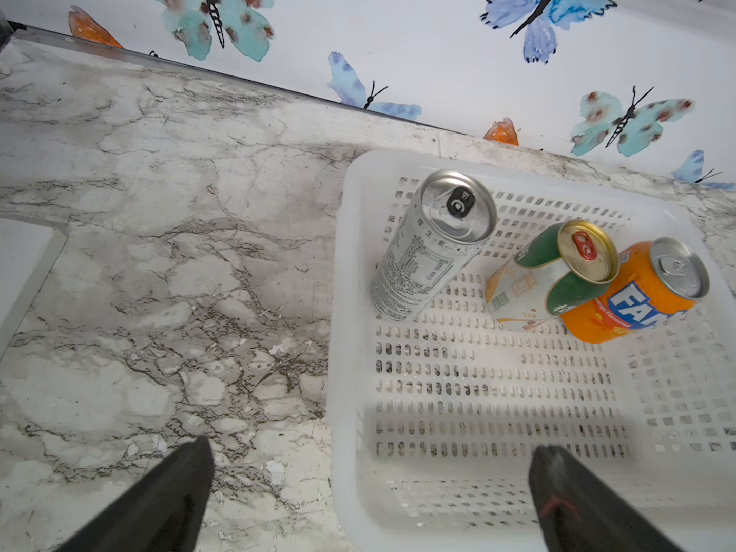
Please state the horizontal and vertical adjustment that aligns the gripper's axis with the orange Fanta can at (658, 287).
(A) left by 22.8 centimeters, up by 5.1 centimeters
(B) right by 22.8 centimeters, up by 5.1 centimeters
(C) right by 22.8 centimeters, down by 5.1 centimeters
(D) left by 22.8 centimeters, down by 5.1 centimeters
(C) right by 22.8 centimeters, down by 5.1 centimeters

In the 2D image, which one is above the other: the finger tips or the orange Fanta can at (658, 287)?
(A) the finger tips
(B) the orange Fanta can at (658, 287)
(B) the orange Fanta can at (658, 287)

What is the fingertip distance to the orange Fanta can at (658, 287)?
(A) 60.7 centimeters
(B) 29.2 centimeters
(B) 29.2 centimeters

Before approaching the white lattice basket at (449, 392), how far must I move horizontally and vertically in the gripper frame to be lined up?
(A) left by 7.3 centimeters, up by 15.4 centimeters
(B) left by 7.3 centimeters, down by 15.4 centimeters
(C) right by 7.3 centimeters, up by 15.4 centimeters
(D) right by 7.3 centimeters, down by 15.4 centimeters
(D) right by 7.3 centimeters, down by 15.4 centimeters

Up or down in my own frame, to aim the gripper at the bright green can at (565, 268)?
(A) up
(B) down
(B) down

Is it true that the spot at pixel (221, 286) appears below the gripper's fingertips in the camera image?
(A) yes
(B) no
(B) no

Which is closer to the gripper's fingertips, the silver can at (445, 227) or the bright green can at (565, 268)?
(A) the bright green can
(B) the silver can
(B) the silver can

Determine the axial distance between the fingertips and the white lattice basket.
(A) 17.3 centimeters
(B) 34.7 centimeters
(A) 17.3 centimeters

